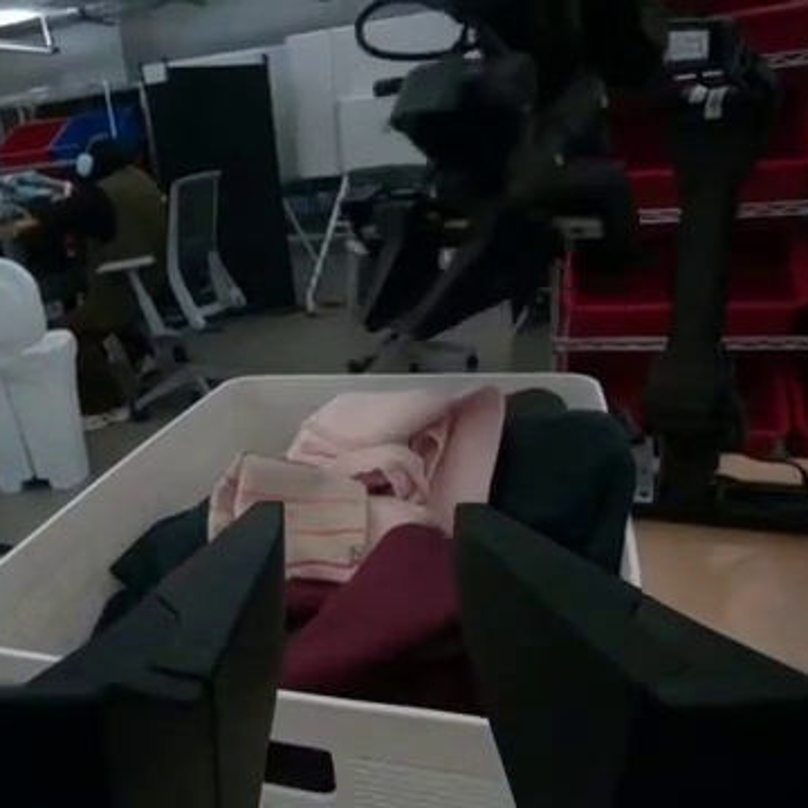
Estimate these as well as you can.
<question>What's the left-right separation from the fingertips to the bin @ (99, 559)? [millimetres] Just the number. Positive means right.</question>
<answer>-137</answer>
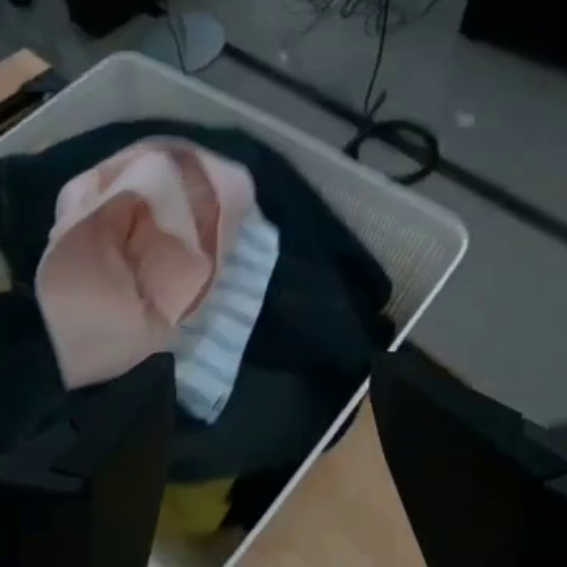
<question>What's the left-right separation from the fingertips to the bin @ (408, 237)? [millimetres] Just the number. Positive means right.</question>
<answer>134</answer>
